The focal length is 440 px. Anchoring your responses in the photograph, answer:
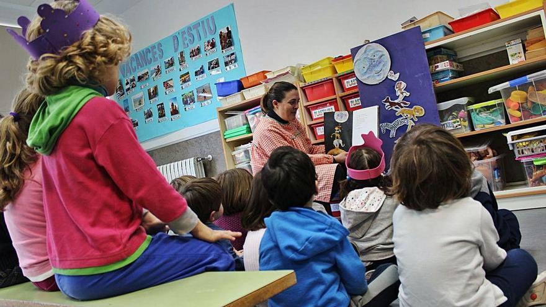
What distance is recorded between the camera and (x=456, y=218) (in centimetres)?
116

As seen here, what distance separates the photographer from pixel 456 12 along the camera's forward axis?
3.33 meters

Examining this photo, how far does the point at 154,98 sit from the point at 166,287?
4916 millimetres

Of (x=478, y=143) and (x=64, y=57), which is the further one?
(x=478, y=143)

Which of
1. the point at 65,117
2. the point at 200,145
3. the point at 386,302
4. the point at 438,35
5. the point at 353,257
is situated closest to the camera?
the point at 65,117

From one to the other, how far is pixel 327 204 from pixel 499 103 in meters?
1.36

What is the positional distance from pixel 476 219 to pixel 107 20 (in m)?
1.09

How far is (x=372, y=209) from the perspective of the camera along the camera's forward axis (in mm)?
1604

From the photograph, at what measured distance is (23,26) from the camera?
118 centimetres

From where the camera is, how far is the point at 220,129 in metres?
4.50

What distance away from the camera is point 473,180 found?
154 centimetres

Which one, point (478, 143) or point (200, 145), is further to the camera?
point (200, 145)

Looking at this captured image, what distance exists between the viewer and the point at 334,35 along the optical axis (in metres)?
4.00

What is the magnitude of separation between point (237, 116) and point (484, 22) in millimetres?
2316

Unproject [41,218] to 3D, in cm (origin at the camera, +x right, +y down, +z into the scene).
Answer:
(-68, 19, 130)

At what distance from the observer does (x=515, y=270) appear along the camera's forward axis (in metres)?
1.29

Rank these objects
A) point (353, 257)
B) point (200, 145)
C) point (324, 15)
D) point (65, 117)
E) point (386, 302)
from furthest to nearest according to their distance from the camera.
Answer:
point (200, 145)
point (324, 15)
point (386, 302)
point (353, 257)
point (65, 117)

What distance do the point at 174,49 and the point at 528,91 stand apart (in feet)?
12.7

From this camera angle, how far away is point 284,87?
2.81 meters

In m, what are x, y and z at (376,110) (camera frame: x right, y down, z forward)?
(0.70, -0.29, 2.97)

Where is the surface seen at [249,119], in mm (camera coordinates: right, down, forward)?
(-220, -323, 4195)

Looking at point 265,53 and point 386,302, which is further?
point 265,53

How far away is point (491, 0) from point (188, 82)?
332cm
